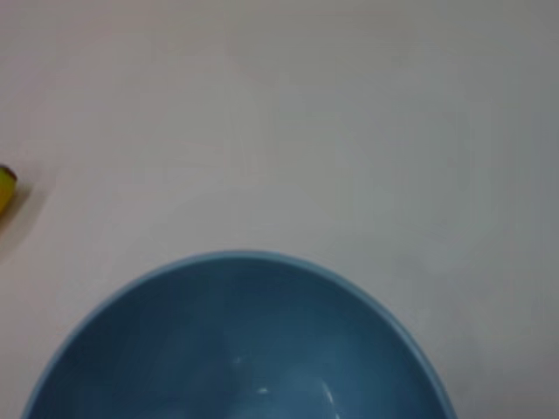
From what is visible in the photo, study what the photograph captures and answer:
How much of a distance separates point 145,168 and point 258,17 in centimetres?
11.9

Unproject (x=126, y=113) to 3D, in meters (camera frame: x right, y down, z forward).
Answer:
(-0.095, -0.058, 0.316)

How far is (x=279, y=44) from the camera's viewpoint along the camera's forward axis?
1.037 ft

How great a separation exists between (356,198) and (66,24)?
235 millimetres

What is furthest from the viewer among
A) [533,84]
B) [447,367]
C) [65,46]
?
[65,46]

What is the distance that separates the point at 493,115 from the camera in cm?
27.3

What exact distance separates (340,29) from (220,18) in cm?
7.7

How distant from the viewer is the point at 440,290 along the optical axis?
0.237 m

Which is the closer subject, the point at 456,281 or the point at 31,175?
the point at 456,281

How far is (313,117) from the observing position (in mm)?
290

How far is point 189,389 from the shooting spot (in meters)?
0.205

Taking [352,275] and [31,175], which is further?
[31,175]

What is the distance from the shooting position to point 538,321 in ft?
0.740

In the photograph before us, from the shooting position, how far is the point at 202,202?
0.910 ft

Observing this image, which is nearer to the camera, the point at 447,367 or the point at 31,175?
the point at 447,367

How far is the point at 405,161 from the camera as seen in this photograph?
26.9 cm

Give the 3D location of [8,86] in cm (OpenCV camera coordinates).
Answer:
(-17.7, -7.9, 34.0)

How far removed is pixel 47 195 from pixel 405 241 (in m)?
0.196

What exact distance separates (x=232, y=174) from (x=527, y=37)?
0.575 feet

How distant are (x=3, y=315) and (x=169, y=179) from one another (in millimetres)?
108

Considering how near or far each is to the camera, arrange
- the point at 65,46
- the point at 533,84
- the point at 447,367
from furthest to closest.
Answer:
the point at 65,46 → the point at 533,84 → the point at 447,367

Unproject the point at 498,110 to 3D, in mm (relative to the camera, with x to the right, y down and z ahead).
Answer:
(109, -52, 274)

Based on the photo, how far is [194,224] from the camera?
272mm
